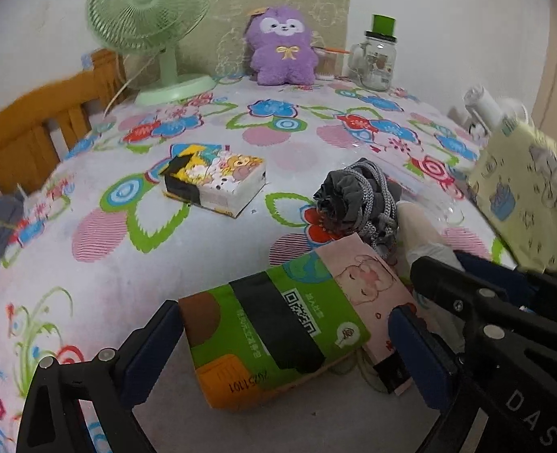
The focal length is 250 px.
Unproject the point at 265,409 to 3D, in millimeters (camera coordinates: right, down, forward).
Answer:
(-6, 81, 89)

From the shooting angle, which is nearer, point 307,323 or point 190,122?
point 307,323

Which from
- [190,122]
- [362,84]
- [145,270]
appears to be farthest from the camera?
[362,84]

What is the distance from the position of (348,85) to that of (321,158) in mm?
373

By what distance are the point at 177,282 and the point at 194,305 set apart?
40 millimetres

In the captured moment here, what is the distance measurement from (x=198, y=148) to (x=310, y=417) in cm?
20.3

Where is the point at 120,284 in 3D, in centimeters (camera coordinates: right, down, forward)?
(-9.9, 3.6, 13.0)

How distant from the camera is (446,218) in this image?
0.578 ft

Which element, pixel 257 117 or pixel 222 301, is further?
pixel 257 117

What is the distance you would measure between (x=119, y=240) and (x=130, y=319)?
0.216ft

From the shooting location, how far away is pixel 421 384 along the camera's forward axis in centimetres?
6.0

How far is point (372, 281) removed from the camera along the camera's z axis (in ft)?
0.413

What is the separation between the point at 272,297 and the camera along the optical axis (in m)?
0.104

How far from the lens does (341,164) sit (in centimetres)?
22.6

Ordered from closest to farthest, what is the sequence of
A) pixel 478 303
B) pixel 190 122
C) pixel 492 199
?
pixel 478 303 → pixel 492 199 → pixel 190 122

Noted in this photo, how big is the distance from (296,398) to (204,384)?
43 millimetres

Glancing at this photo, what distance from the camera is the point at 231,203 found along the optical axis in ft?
0.532

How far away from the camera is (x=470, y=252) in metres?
0.151

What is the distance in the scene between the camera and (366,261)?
13.6 cm

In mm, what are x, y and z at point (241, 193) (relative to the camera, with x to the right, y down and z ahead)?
(-25, -22, 164)

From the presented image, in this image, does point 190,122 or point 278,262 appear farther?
point 190,122

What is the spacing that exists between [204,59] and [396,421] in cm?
67.9

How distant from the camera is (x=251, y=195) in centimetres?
18.3
